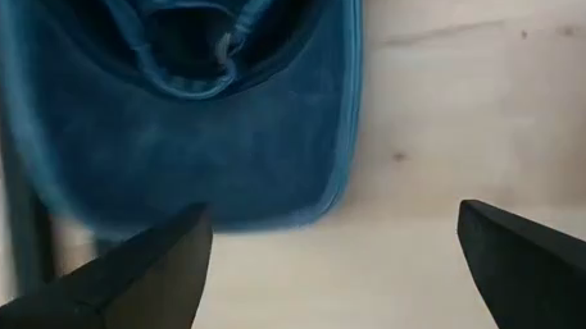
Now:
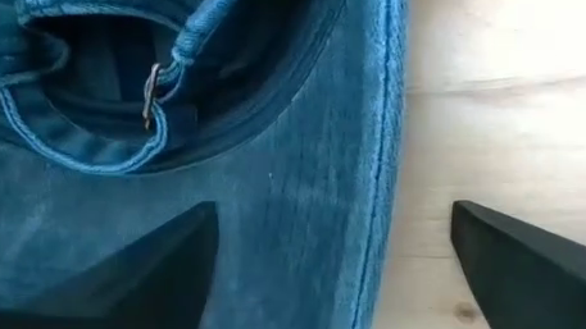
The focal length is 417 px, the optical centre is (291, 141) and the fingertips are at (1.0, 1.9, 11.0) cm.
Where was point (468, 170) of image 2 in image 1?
[403, 86]
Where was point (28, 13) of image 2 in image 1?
[155, 7]
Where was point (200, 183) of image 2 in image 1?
[250, 100]
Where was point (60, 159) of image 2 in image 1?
[173, 91]
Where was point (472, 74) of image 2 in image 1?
[402, 34]
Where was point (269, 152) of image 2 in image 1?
[294, 80]
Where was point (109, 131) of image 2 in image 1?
[190, 75]
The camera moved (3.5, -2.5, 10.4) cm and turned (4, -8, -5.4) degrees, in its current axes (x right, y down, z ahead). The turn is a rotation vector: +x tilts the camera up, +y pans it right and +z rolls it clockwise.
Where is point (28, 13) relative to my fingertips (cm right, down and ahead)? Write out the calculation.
Same point in image 1: (155, 7)
Lens distortion: small
Without the rotation = (155, 7) rotated by (-4, 8, 5.4) degrees = (230, 33)
Shift in x = 230 - 28 = 202 px
Pixels from centre = 230 - 291 = -61 px
Depth = (focal length × move right - pixels from centre × move ahead) / shift = (417 × 3.5 - (-61) × 10.4) / 202 = (1459.5 - (-634.4)) / 202 = 2093.9 / 202 = 10.4 cm
Right of the camera = (x - centre x) × depth / focal length = (28 - 291) × 10.4 / 417 = -6.6 cm
Down from the camera = (y - centre y) × depth / focal length = (13 - 141) × 10.4 / 417 = -3.2 cm
Offset = (right, down, depth) - fingertips = (-6.6, -3.2, 10.4) - (1.0, 1.9, 11.0) = (-7.6, -5.1, -0.6) cm
Between the fingers? no
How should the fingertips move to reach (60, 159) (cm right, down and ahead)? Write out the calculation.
Same point in image 1: (173, 91)
Lens distortion: small
Without the rotation = (173, 91) rotated by (-4, 8, 5.4) degrees = (238, 114)
Shift in x = 238 - 60 = 178 px
Pixels from centre = 238 - 291 = -53 px
Depth = (focal length × move right - pixels from centre × move ahead) / shift = (417 × 3.5 - (-53) × 10.4) / 178 = (1459.5 - (-551.2)) / 178 = 2010.7 / 178 = 11.3 cm
Right of the camera = (x - centre x) × depth / focal length = (60 - 291) × 11.3 / 417 = -6.3 cm
Down from the camera = (y - centre y) × depth / focal length = (159 - 141) × 11.3 / 417 = 0.5 cm
Offset = (right, down, depth) - fingertips = (-6.3, 0.5, 11.3) - (1.0, 1.9, 11.0) = (-7.3, -1.4, 0.3) cm
Between the fingers? no
